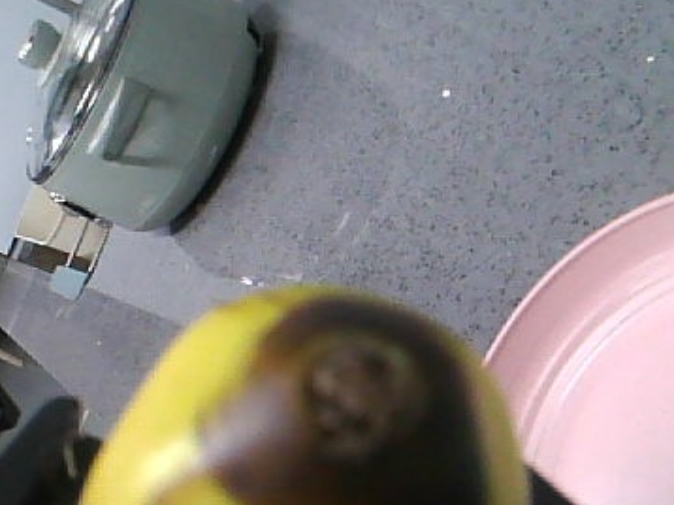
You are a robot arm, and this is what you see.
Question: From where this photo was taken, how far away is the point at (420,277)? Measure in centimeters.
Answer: 48.8 cm

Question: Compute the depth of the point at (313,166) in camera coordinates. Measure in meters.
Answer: 0.659 m

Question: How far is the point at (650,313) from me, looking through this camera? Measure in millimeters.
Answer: 344 mm

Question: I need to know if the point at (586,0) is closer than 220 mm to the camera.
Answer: no

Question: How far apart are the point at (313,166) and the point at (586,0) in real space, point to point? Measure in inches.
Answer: 9.7 in

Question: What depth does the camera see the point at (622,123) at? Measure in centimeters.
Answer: 40.8 cm

